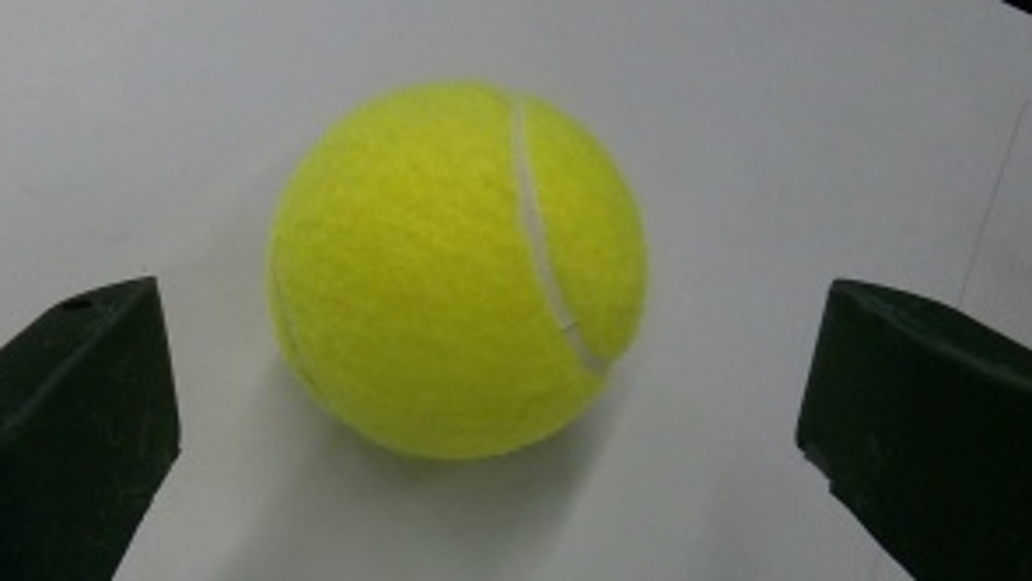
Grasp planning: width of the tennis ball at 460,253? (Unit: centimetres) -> The tennis ball at 460,253: about 6.1 centimetres.
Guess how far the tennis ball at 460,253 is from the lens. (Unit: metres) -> Its depth is about 0.108 metres.
